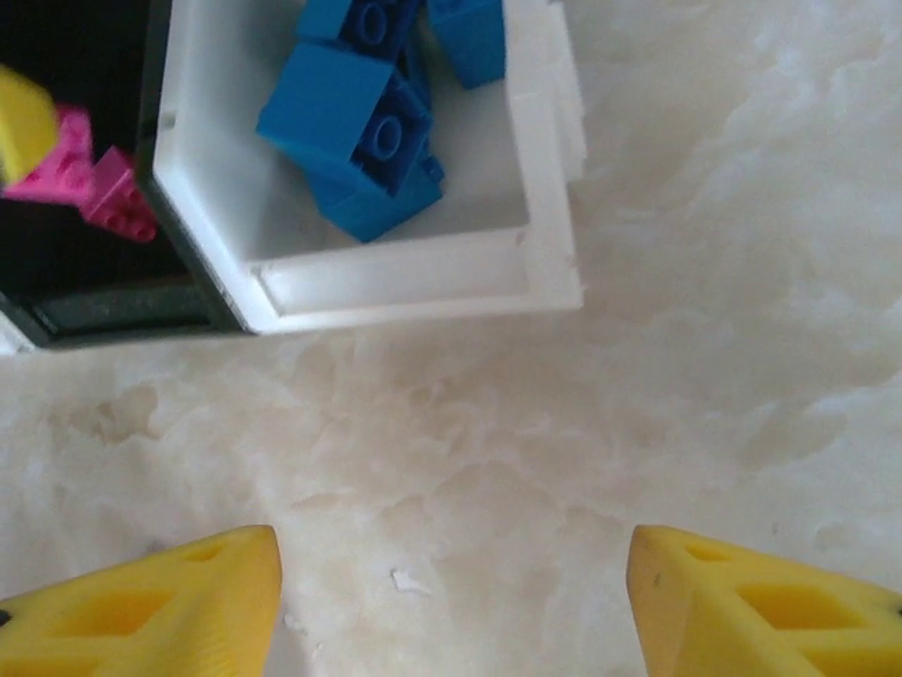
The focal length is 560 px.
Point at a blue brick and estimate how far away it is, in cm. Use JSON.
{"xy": [343, 113], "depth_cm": 16.1}
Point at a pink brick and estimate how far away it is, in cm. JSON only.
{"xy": [61, 179], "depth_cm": 18.9}
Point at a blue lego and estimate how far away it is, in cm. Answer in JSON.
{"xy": [468, 27], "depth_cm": 18.9}
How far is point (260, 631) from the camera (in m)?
0.085
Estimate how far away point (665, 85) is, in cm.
19.6
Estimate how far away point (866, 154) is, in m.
0.170
